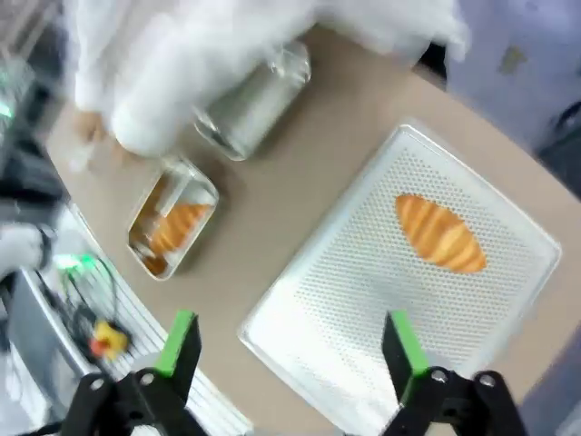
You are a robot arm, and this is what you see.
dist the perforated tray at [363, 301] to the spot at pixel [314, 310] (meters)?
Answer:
0.073 m
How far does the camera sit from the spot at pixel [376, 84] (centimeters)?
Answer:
46.4 cm
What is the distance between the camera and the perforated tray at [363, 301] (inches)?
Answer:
17.6 in
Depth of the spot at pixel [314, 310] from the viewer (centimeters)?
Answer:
46.7 cm
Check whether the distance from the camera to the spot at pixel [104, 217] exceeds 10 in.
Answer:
yes
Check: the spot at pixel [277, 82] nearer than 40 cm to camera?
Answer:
no
